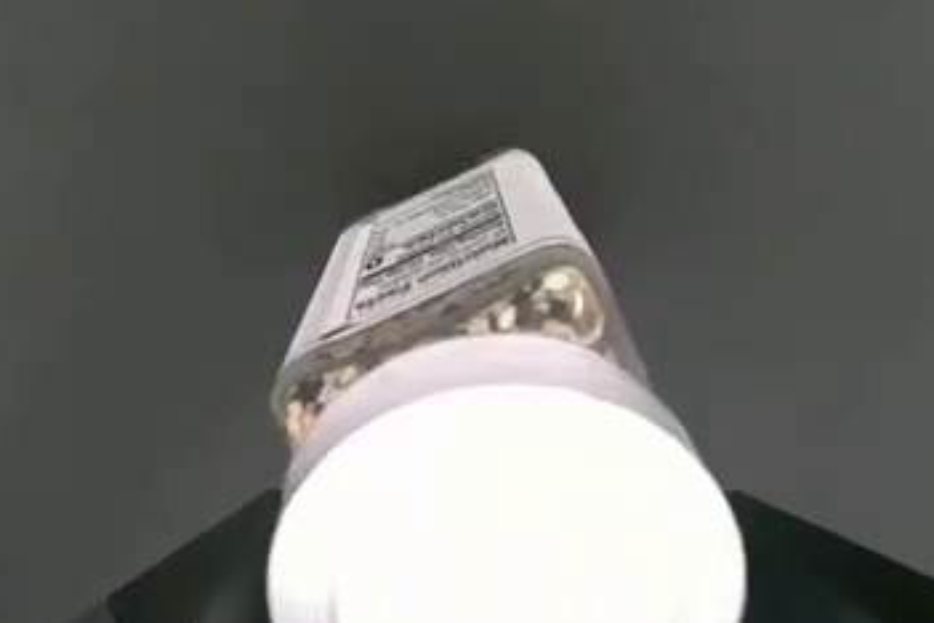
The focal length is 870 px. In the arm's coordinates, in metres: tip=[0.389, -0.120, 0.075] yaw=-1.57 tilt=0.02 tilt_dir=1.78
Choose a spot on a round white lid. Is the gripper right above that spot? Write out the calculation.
Round white lid: pixel (506, 571)
Spot straight below the gripper: (500, 524)
Error right in the image ≈ -0.002 m
Error up in the image ≈ 0.011 m, ignoring height (the point only appears below the landing spot because of the viewpoint)
Image right, in the arm's axes = (cos(yaw), sin(yaw)) = (cos(-1.57), sin(-1.57)) = (0.001, -1.000)
Image up, in the arm's axes = (-sin(yaw), cos(yaw)) = (1.000, 0.001)
Move = error right × image right + error up × image up = -0.002 × (0.001, -1.000) + 0.011 × (1.000, 0.001) = (0.011, 0.002) m
New position = tip + move = (0.389, -0.120) + (0.011, 0.002) = (0.400, -0.118) m
Distance to move = √(0.011² + 0.002²) = 0.011 m
Lined up (within 0.02 m)? 0.011 < 0.02, so yes
